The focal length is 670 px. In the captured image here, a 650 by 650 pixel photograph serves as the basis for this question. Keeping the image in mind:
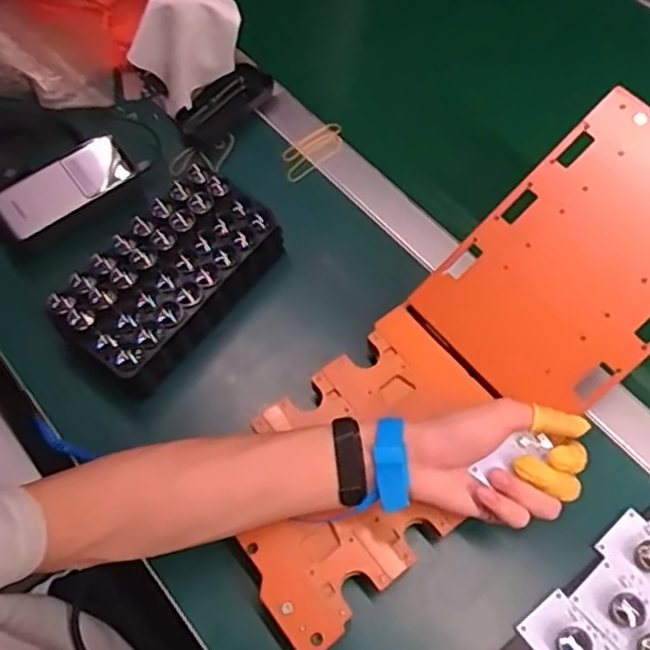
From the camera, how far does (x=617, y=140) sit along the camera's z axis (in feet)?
1.68

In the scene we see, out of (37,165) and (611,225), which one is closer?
(611,225)

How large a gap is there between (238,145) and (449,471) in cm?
40.2

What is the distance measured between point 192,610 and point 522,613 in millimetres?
240

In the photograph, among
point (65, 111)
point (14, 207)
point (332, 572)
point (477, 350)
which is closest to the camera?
point (332, 572)

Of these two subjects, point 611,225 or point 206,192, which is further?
point 206,192

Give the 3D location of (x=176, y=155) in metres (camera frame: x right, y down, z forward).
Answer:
(-0.150, -0.171, 0.672)

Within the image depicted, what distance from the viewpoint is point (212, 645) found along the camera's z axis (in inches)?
18.43

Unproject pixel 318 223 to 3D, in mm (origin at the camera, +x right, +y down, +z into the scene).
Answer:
(-6, -98, 645)

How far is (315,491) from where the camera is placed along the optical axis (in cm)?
45.4

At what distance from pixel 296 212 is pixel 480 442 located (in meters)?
0.31

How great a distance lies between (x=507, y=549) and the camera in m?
0.51

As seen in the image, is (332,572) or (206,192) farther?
(206,192)

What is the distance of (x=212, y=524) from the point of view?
1.465 feet

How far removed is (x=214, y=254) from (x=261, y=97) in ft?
0.71

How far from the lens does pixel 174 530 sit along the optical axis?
444 mm

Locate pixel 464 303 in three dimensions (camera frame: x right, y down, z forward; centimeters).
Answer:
(11.2, -1.7, 53.4)

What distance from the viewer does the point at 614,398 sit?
550 millimetres

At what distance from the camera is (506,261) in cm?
52.9

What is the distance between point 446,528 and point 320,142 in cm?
40.7

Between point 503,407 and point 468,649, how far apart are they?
179 millimetres

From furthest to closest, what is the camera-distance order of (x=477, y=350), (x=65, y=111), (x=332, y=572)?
(x=65, y=111) → (x=477, y=350) → (x=332, y=572)

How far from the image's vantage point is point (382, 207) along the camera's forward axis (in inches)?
26.30
